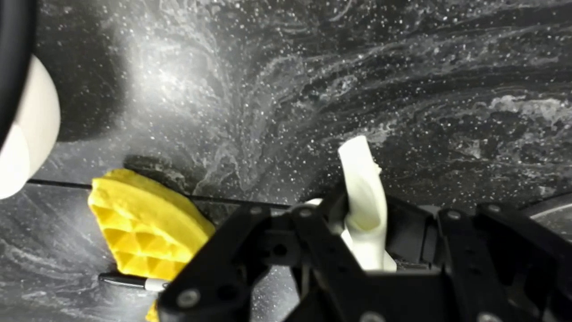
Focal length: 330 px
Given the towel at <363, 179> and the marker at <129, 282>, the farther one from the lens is the marker.
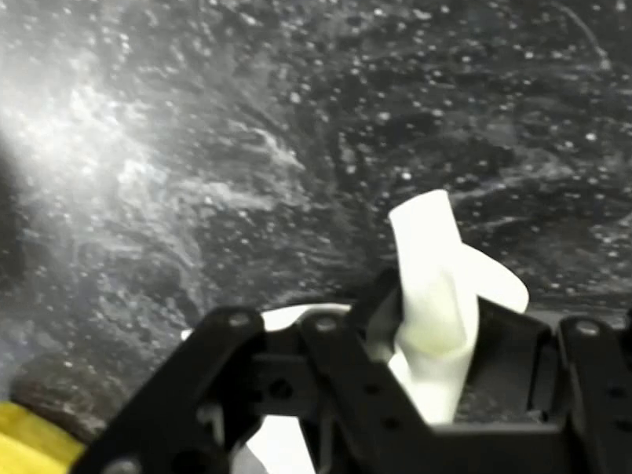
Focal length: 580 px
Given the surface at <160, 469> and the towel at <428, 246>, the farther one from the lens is the towel at <428, 246>.
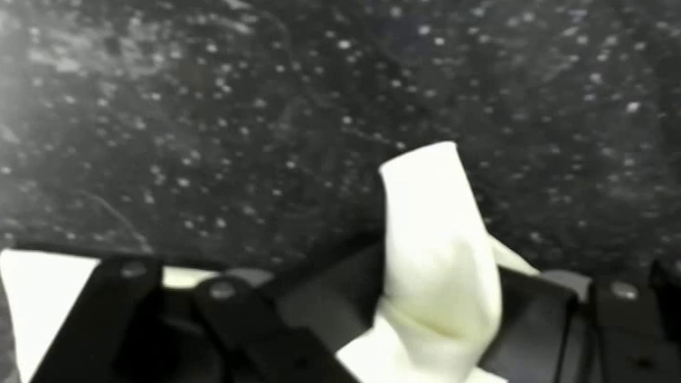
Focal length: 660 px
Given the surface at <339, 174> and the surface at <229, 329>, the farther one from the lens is the surface at <339, 174>.
